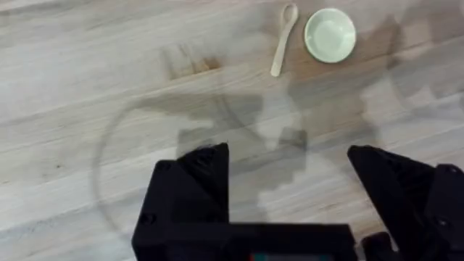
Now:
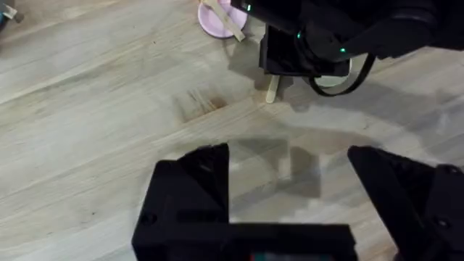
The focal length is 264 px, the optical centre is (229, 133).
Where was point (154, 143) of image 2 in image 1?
[134, 98]
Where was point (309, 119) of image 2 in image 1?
[305, 95]
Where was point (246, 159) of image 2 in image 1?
[235, 129]
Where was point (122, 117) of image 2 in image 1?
[100, 62]
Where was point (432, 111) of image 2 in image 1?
[427, 104]
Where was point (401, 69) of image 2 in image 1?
[407, 55]
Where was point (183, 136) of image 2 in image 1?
[168, 95]
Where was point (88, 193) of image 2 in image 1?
[53, 145]
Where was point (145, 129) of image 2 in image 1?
[125, 80]
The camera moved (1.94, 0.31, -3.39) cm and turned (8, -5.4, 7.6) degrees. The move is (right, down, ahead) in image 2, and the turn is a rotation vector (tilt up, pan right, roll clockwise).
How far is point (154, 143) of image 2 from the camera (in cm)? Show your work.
In image 1: (134, 98)
Lens distortion: small
Without the rotation = (134, 98) rotated by (-8, 5.4, -7.6) degrees = (160, 146)
Parallax in x = 160 - 154 = 6 px, too small to triangulate
Estimated depth ~ 41.3 cm
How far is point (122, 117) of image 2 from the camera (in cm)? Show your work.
In image 1: (100, 62)
Lens distortion: small
Without the rotation = (100, 62) rotated by (-8, 5.4, -7.6) degrees = (127, 117)
Parallax in x = 127 - 122 = 5 px, too small to triangulate
Estimated depth ~ 41.5 cm
